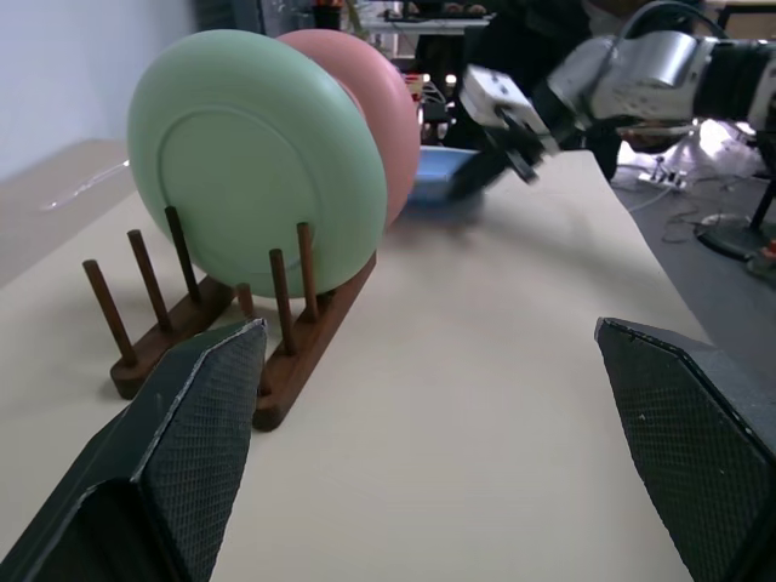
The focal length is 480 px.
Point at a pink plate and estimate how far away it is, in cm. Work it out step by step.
Position in the image: (365, 73)
Endpoints: (323, 29), (413, 184)
Apparent size = sqrt((413 - 323)**2 + (184 - 29)**2) = 179 px
Actual size ~ 13.6 cm
Distance from the camera = focal length * actual size / apparent size = 480 * 13.6 / 179 = 36.5 cm
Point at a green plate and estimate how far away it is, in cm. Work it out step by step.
Position in the image: (246, 138)
Endpoints: (156, 59), (359, 268)
Apparent size = sqrt((359 - 156)**2 + (268 - 59)**2) = 291 px
Actual size ~ 18.0 cm
Distance from the camera = focal length * actual size / apparent size = 480 * 18.0 / 291 = 29.7 cm
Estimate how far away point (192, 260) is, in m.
0.36
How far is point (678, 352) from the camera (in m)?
0.08
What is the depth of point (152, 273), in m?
0.31
